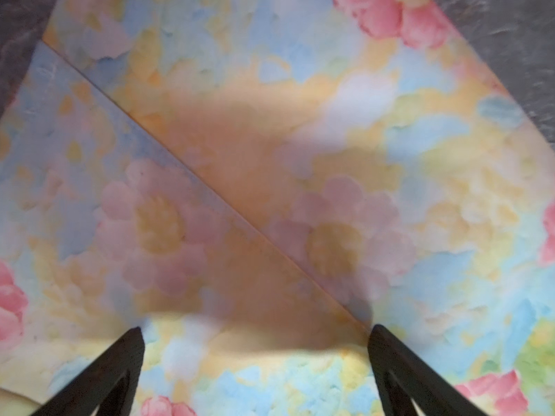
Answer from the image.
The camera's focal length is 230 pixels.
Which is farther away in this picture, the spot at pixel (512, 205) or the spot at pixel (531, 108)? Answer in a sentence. The spot at pixel (531, 108) sits farther back.
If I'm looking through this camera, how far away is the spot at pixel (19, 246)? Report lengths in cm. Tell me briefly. Depth: 9.1 cm.
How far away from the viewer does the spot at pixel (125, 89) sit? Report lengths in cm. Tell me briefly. Somewhere near 8.6 cm.
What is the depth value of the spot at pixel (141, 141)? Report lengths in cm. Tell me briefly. Approximately 8.9 cm.
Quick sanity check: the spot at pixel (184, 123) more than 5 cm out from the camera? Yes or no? Yes.
